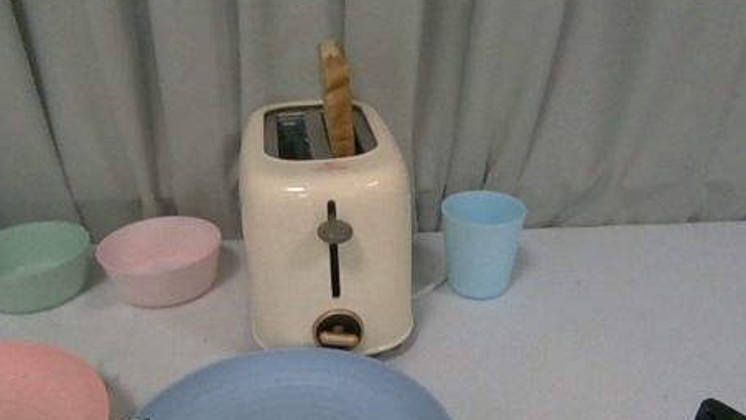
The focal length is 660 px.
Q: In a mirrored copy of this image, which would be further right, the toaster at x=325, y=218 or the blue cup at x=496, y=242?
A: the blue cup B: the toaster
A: B
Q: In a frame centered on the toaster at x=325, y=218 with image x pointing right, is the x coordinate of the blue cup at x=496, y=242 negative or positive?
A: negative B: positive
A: B
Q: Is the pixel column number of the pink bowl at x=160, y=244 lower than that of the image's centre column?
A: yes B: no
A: A
